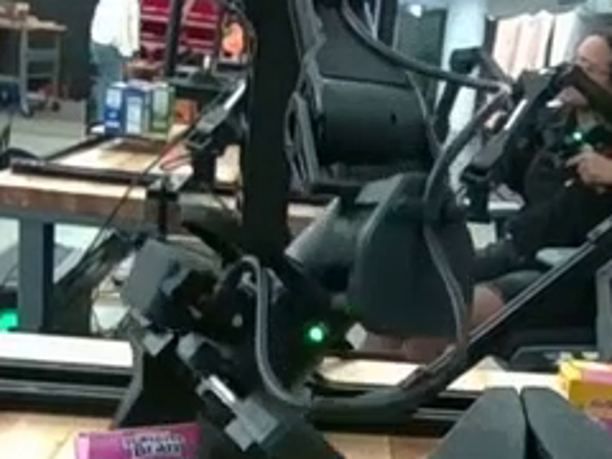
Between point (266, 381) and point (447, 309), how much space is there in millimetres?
94

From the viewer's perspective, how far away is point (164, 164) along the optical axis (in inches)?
82.29

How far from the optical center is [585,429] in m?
0.086

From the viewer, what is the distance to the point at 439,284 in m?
0.386

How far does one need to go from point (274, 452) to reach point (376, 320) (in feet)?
0.248

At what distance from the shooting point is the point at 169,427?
17.75 inches

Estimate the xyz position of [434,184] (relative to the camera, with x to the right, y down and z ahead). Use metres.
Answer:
(0.062, -0.021, 0.391)

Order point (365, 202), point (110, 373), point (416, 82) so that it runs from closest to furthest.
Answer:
point (365, 202)
point (416, 82)
point (110, 373)

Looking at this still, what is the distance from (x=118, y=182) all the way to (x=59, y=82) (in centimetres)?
400.4

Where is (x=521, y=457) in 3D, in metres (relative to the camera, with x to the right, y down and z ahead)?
(0.022, 0.023, 0.080)

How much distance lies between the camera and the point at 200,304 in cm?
42.6

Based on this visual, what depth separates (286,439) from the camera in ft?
1.233

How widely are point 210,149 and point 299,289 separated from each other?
66.56 inches

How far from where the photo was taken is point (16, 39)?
5669mm

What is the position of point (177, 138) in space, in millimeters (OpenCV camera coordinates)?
(-340, -244, 2396)

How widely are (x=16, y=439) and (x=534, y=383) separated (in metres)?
0.509

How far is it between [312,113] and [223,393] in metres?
0.153

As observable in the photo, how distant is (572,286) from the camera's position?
2.592ft

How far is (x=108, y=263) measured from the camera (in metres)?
2.432

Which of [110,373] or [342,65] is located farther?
[110,373]

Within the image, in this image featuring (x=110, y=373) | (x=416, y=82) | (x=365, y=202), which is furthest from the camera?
(x=110, y=373)

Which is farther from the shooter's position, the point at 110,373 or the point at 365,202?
the point at 110,373
